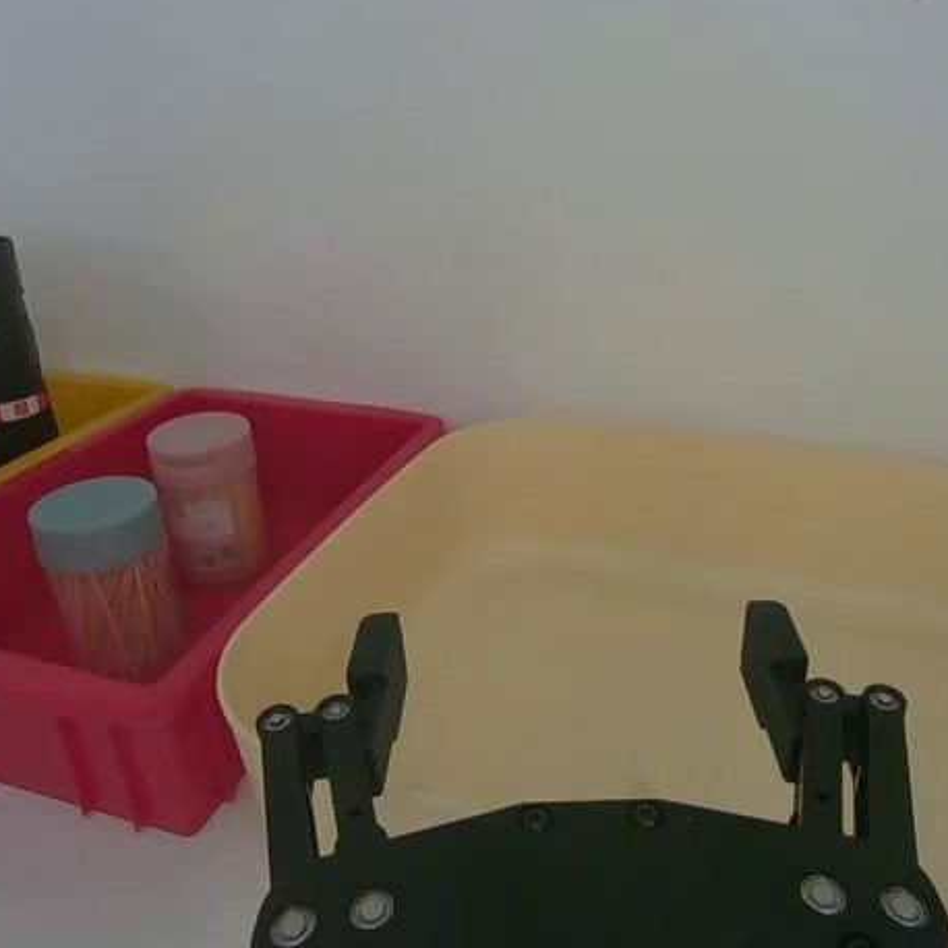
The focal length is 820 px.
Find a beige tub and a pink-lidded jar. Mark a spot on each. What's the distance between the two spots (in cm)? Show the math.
Beige tub: at (568, 566), depth ≈ 43.7 cm
Pink-lidded jar: at (203, 460), depth ≈ 39.0 cm
Offset in the image plane ≈ 18.5 cm
Depth offset = 43.7 − 39.0 = 4.7 cm
Distance = √(offset in the image plane² + depth offset²) = √(18.5² + 4.7²) = 19.1 cm
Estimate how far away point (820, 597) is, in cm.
40.9
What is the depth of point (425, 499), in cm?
39.6
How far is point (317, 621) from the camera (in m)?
0.315
